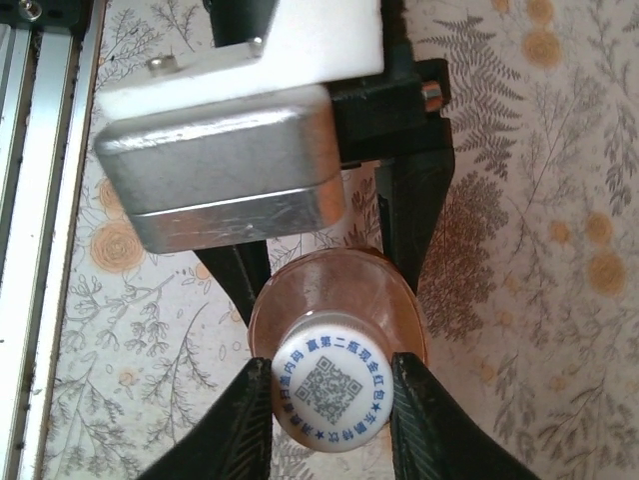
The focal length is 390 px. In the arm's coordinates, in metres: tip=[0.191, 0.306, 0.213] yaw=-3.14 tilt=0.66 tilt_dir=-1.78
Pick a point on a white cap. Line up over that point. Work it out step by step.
White cap: at (331, 372)
Going straight down, the gripper lands at: (329, 374)
Offset right in the image ≈ -0.001 m
Offset up in the image ≈ 0.002 m
Image right, in the arm's axes = (cos(yaw), sin(yaw)) = (cos(-3.14), sin(-3.14)) = (-1.000, -0.002)
Image up, in the arm's axes = (-sin(yaw), cos(yaw)) = (0.002, -1.000)
Move = offset right * image right + offset up * image up = -0.001 * (-1.000, -0.002) + 0.002 * (0.002, -1.000) = (0.001, -0.002) m
Target = tip + move = (0.191, 0.306) + (0.001, -0.002) = (0.192, 0.304) m
Length of the move = sqrt(0.001^2 + (-0.002)^2) = 0.002 m
Already lined up (within 0.02 m)? 0.002 < 0.02, so yes
